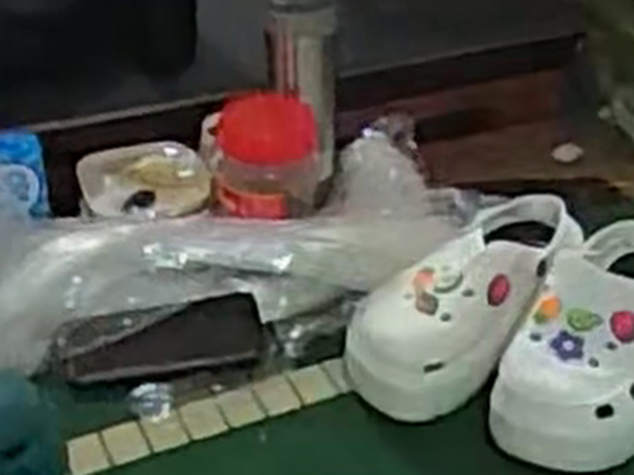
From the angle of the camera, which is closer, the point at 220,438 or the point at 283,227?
the point at 220,438

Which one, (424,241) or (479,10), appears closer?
(424,241)

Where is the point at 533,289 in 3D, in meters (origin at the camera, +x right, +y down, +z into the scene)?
(0.161, 0.038, 0.944)

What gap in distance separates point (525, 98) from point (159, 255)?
0.44 m

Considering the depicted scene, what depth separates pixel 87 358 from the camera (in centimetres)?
97.7

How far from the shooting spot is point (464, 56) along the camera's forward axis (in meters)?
1.24

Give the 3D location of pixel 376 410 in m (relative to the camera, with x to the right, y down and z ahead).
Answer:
(0.045, 0.129, 0.963)

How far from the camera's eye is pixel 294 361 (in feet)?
3.23

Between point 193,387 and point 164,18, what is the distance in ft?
1.18

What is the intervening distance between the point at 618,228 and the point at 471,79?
29.3cm

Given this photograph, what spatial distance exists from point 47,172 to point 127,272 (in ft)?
0.43

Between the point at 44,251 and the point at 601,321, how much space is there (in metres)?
0.43

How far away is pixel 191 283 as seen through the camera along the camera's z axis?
1.03 metres

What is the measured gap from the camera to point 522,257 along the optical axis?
0.95 m

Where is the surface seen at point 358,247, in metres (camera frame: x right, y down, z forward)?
(0.035, 0.008, 1.050)

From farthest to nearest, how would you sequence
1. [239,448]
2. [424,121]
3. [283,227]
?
[424,121] > [283,227] > [239,448]

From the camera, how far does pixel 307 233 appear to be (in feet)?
3.42

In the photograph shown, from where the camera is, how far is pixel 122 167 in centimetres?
108.1

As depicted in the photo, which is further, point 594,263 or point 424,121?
point 424,121

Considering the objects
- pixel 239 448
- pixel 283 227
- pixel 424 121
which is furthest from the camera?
pixel 424 121

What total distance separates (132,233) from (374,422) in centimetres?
24.7

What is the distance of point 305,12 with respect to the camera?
105.9 centimetres

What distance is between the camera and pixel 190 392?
96.7 centimetres
